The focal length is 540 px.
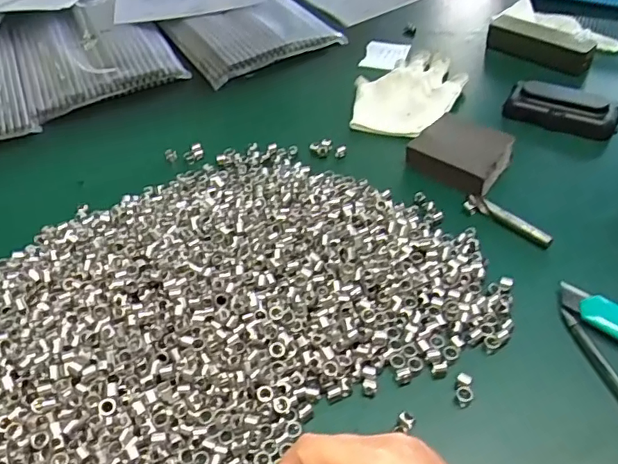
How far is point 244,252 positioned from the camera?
43.3cm

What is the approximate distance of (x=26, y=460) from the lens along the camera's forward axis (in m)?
0.33

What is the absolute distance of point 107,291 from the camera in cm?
40.4

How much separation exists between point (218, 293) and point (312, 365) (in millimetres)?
91

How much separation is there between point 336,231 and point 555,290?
17.5 cm

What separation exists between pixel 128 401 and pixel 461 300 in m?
0.24

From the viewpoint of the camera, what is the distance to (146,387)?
0.36 m

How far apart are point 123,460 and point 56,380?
0.07 m

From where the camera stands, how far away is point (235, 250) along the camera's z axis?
43.4 cm

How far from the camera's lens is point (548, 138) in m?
0.55

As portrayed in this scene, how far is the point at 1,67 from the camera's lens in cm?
68.8

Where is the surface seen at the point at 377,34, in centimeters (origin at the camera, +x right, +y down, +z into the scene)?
(9.0, -26.1, 71.5)

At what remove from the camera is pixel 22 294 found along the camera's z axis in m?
0.42

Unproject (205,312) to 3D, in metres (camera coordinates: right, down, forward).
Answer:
(-0.076, 0.059, 0.398)

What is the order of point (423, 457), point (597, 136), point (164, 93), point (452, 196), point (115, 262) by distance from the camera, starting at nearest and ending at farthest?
point (423, 457) < point (115, 262) < point (452, 196) < point (597, 136) < point (164, 93)

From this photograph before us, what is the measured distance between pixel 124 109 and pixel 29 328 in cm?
32.9

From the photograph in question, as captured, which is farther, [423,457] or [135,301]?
[135,301]

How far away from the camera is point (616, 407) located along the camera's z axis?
1.139ft

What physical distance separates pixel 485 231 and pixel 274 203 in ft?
0.60

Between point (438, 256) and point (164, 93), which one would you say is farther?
point (164, 93)

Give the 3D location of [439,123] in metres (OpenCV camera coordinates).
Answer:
(0.129, -0.106, 0.533)

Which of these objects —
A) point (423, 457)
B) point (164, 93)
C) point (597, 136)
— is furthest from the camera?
point (164, 93)

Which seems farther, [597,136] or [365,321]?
[597,136]
